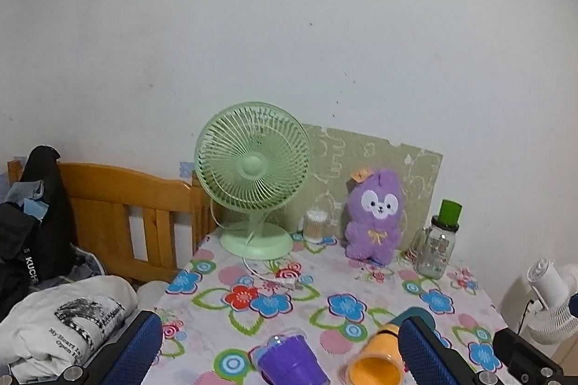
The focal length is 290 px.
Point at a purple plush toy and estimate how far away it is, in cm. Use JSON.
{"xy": [377, 200], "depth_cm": 63.1}
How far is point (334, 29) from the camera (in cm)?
54.2
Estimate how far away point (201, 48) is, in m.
0.592
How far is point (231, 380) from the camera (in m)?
0.328
